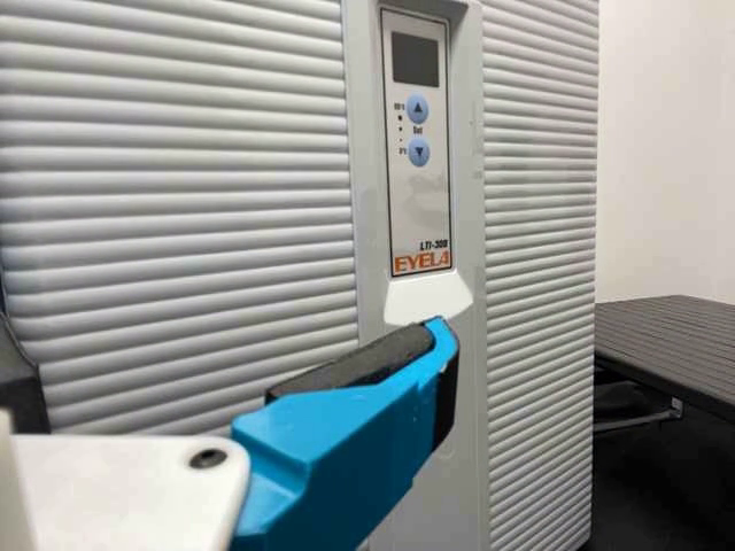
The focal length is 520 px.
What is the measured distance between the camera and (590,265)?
0.992 ft

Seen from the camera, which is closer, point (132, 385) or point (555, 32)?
point (132, 385)

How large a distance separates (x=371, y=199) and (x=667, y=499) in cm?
35.7

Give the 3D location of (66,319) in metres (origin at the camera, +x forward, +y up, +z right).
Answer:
(0.156, -0.015, -0.089)

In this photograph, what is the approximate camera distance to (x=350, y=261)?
0.688ft

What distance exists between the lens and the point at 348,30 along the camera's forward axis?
0.200m

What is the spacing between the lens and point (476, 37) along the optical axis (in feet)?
0.772

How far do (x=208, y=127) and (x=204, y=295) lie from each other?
57 millimetres

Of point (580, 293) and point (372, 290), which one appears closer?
point (372, 290)

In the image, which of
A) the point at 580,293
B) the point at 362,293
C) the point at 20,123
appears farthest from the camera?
the point at 580,293

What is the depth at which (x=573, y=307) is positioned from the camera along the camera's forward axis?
29.6cm

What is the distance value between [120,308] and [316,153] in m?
0.088

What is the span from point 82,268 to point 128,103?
5.2 centimetres

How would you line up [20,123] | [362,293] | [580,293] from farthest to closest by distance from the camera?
[580,293], [362,293], [20,123]

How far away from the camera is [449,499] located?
0.814 feet

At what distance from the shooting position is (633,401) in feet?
1.756

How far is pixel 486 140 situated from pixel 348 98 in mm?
78

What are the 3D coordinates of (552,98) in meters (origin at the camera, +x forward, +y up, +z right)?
(0.272, 0.091, 0.099)

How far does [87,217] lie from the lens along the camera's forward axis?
157mm

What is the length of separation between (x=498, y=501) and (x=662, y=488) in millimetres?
221

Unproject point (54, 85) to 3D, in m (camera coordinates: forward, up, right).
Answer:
(0.149, 0.053, -0.089)

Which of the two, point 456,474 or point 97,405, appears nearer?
point 97,405

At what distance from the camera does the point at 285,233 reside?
193 millimetres
